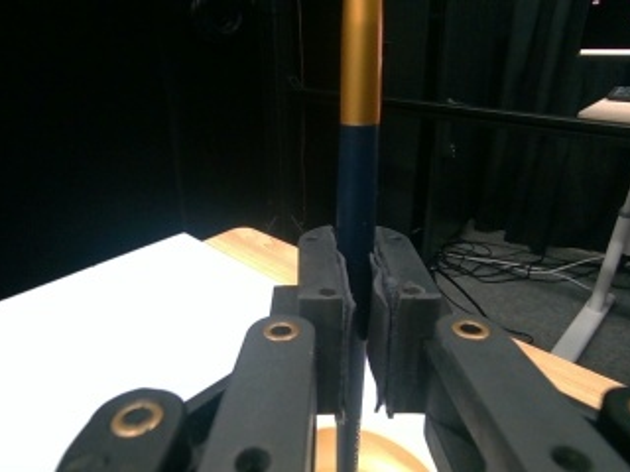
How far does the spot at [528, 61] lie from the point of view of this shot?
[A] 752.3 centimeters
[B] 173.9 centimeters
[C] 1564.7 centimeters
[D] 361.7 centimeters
B

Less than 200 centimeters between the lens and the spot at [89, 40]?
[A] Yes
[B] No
A

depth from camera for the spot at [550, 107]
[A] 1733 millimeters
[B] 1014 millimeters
A

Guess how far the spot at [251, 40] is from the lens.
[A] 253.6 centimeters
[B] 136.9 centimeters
B

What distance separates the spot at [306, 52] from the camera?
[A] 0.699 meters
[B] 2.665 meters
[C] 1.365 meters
C

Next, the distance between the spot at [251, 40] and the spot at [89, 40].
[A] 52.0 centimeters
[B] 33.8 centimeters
A

